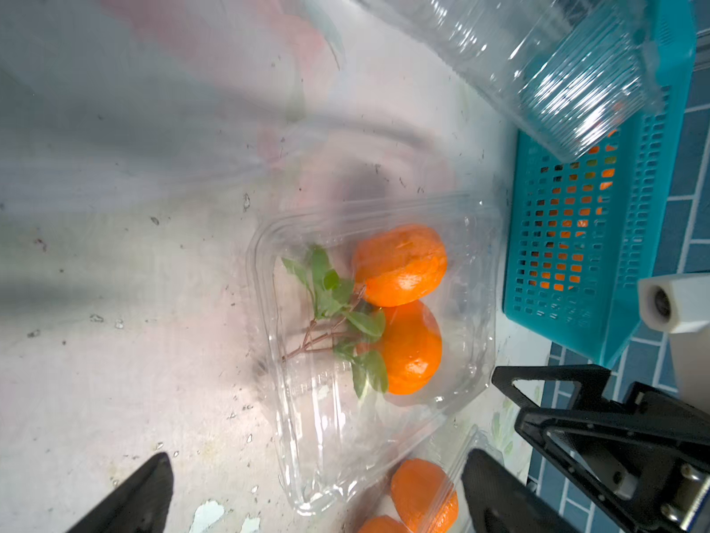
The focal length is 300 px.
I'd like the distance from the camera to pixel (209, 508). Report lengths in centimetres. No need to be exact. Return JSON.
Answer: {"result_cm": 16}
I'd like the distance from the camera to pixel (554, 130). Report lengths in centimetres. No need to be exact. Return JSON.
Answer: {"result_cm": 23}
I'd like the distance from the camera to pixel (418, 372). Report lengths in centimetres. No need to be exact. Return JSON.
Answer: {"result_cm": 21}
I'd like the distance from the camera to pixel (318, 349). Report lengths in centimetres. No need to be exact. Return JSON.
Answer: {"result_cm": 20}
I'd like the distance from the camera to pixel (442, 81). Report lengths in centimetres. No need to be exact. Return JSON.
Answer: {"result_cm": 27}
